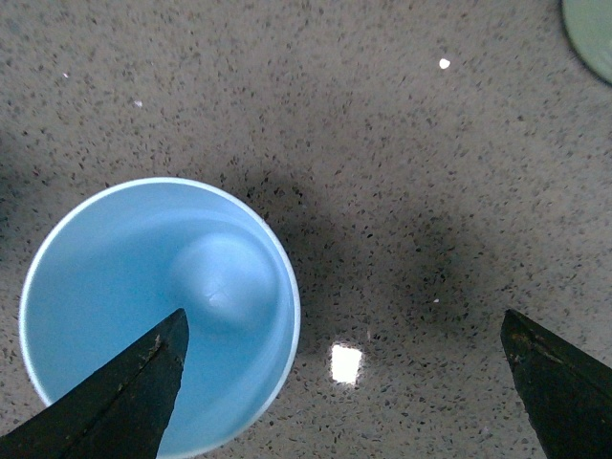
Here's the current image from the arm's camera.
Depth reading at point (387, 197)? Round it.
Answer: about 7 inches
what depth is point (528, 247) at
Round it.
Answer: about 8 inches
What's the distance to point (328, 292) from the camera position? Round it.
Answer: about 7 inches
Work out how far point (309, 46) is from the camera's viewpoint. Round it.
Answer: about 8 inches
